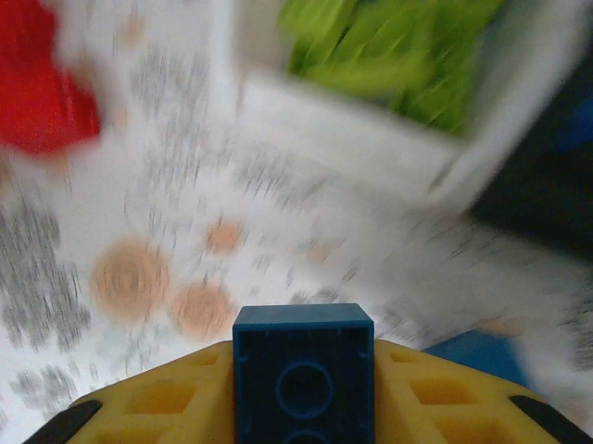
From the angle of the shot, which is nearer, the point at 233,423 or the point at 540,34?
the point at 233,423

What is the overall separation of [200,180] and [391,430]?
15.6 centimetres

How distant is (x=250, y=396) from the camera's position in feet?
0.264

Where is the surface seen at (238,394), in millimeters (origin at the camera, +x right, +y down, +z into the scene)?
(-13, 38, 78)

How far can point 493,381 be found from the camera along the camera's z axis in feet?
0.222

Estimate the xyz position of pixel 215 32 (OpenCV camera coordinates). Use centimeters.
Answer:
(-3.3, -7.3, 13.9)

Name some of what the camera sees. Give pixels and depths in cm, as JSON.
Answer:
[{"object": "blue lego", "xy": [303, 355], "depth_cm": 8.3}]

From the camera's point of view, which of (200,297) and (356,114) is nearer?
(356,114)

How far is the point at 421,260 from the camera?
6.93 inches

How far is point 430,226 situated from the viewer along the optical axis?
0.178 metres

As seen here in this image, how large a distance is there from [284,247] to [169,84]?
4.47 inches

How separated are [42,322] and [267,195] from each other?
0.133 m

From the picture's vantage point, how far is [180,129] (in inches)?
7.75

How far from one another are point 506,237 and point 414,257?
0.046m

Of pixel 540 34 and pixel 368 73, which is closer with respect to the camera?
pixel 540 34

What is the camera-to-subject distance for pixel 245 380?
0.080 meters

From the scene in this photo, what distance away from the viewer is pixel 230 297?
0.588 ft

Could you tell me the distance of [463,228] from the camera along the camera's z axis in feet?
0.581
